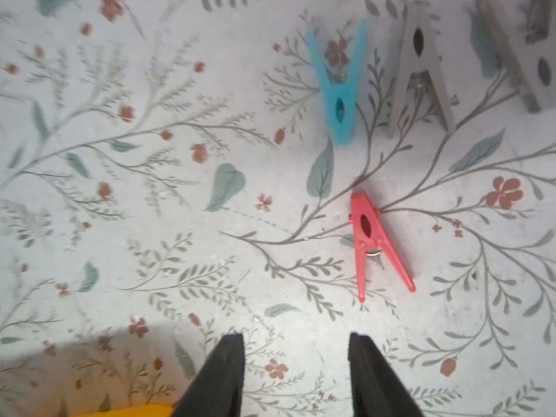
If I'm looking through this camera, how far away is the surface at [263, 91]? -> 6.4 inches.
what is distance between the surface at [365, 298] and the surface at [263, 91] -> 4.9 inches.
What's the camera depth reading for the surface at [11, 311]? -> 10.3 inches.
